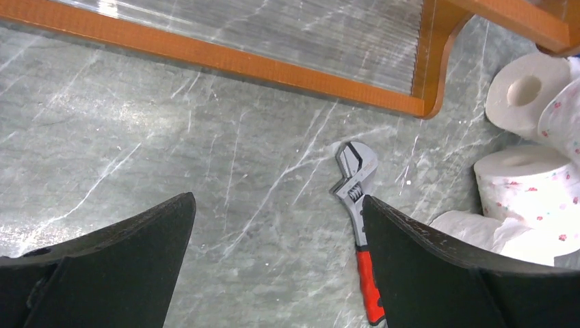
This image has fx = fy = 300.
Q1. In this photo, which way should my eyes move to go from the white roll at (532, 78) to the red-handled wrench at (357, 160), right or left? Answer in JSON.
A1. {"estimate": "left"}

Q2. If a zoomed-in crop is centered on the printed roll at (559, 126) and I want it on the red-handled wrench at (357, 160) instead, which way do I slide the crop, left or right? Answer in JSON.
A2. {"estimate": "left"}

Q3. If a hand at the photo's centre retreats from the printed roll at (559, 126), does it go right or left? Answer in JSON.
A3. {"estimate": "left"}

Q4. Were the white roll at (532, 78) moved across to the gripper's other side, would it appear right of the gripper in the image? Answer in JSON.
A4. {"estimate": "no"}

